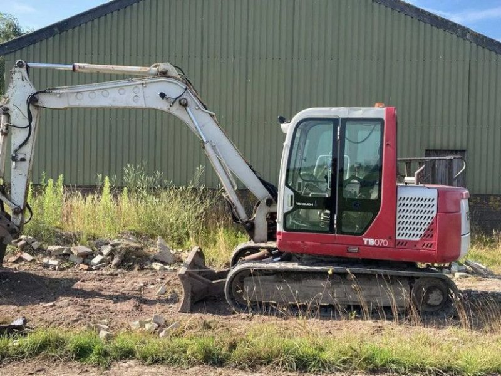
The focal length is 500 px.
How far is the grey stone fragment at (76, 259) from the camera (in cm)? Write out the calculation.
Edges: (68, 257), (82, 262)
Actual size ≈ 25.5 cm
Size in pixels = √((82 - 68)² + (262 - 257)²) = 15 px
Distance = focal length · actual size / size in pixels = 500 · 25.5 / 15 = 850.0 cm
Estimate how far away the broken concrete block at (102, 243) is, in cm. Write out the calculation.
Edges: (94, 246), (108, 239)
Actual size ≈ 28.7 cm
Size in pixels = √((108 - 94)² + (246 - 239)²) = 16 px
Distance = focal length · actual size / size in pixels = 500 · 28.7 / 16 = 896.9 cm
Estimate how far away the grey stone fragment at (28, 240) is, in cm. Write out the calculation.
Edges: (21, 235), (34, 241)
Actual size ≈ 26.7 cm
Size in pixels = √((34 - 21)² + (241 - 235)²) = 14 px
Distance = focal length · actual size / size in pixels = 500 · 26.7 / 14 = 953.6 cm
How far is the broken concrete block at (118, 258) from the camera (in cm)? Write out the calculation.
Edges: (122, 251), (112, 268)
Actual size ≈ 34.1 cm
Size in pixels = √((122 - 112)² + (268 - 251)²) = 20 px
Distance = focal length · actual size / size in pixels = 500 · 34.1 / 20 = 852.5 cm
